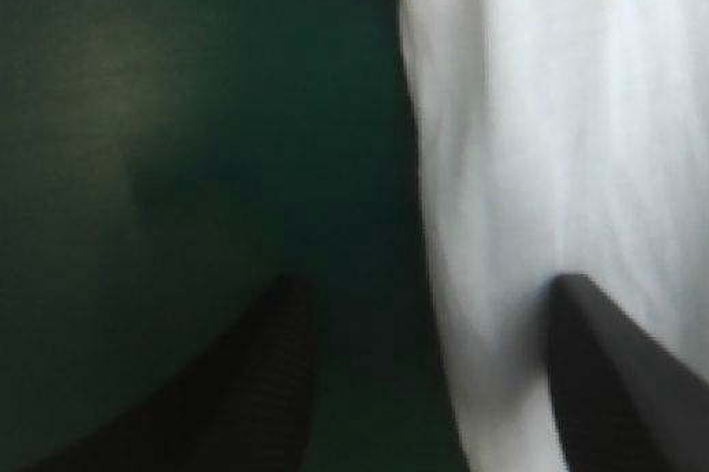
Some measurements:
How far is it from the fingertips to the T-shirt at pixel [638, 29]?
Approx. 6.1 centimeters

